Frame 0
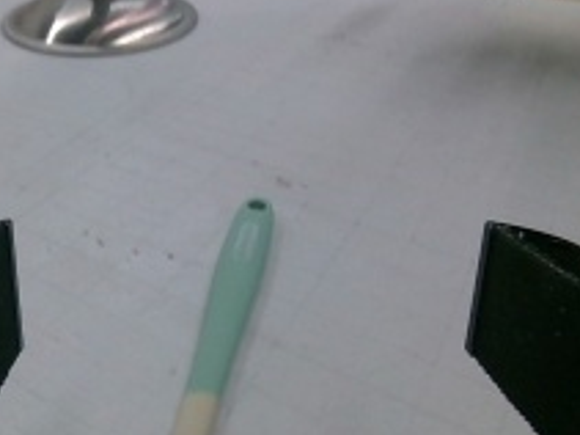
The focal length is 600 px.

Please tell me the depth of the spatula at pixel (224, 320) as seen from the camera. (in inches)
8.2 inches

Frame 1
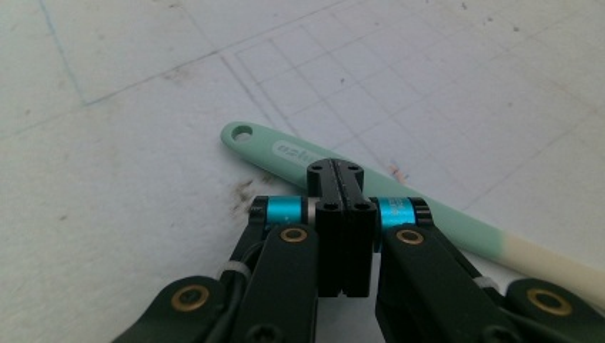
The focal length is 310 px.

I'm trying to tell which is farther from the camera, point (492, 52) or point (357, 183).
point (492, 52)

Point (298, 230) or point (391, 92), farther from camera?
point (391, 92)

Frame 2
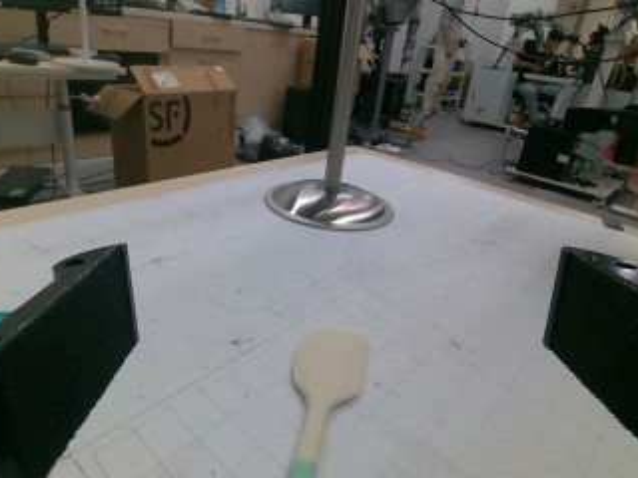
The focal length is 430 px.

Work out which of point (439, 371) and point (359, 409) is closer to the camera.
point (359, 409)

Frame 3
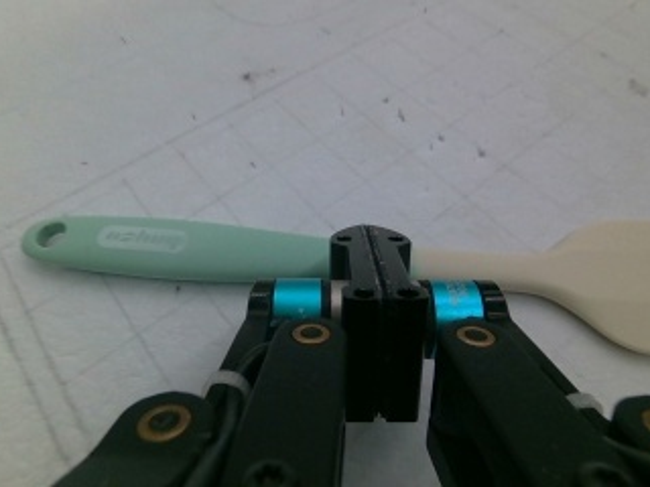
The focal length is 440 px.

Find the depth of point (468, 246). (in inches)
5.0 inches

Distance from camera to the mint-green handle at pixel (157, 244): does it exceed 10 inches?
no

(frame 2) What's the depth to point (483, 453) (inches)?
8.7 inches

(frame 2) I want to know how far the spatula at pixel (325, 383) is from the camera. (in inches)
9.8 inches

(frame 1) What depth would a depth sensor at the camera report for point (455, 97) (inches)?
5.6 inches

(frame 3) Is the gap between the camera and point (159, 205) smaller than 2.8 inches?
no

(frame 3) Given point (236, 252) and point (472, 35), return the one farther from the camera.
point (472, 35)

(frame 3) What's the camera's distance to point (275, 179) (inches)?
5.5 inches

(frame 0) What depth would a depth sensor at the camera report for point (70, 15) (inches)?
16.7 inches

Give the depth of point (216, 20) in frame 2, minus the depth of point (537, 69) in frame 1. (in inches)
102.8 inches

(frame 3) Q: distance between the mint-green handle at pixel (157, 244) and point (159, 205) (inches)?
0.8 inches

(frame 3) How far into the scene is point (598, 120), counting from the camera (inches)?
6.2 inches

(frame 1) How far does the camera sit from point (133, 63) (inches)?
5.8 inches

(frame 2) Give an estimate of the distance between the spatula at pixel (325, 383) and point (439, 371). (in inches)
2.9 inches

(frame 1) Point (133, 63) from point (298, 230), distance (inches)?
5.1 inches

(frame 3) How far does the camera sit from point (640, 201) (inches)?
5.4 inches

